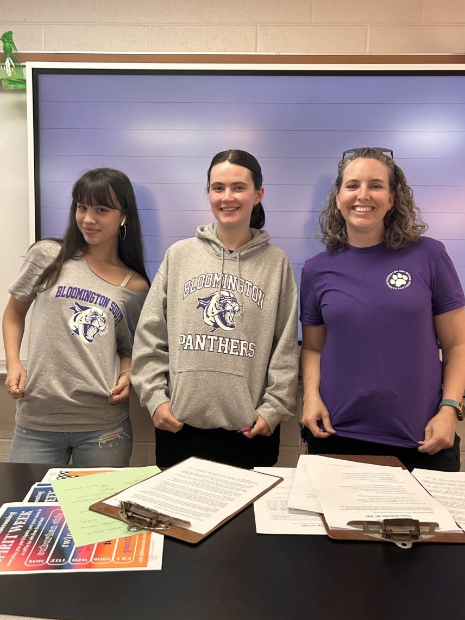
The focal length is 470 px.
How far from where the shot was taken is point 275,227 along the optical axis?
2.05 metres

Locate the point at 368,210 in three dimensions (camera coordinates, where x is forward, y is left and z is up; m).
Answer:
(1.43, -0.42, 0.31)

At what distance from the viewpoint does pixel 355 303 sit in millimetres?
1412

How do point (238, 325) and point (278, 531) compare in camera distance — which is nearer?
point (278, 531)

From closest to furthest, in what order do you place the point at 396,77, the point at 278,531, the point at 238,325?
the point at 278,531 < the point at 238,325 < the point at 396,77

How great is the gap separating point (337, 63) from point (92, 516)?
193 centimetres

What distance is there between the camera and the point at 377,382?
1383 millimetres

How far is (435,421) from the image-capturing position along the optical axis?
1.35 meters

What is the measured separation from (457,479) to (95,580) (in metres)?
0.78

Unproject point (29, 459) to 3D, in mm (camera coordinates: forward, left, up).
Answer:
(1583, 689, -508)

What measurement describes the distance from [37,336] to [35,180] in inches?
30.7

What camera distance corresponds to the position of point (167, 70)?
1.99 metres

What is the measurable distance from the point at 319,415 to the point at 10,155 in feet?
5.82

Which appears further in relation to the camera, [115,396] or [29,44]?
[29,44]

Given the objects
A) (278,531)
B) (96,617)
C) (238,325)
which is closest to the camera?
(96,617)

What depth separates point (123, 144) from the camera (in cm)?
203

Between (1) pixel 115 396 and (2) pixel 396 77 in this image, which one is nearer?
(1) pixel 115 396

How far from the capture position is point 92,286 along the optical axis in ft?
5.58

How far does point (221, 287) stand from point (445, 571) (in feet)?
3.34

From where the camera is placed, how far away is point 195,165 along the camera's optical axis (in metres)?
2.04

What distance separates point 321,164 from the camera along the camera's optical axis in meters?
2.01

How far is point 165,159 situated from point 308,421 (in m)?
1.28

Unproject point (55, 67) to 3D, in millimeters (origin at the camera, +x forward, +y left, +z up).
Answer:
(2000, 761, 1042)
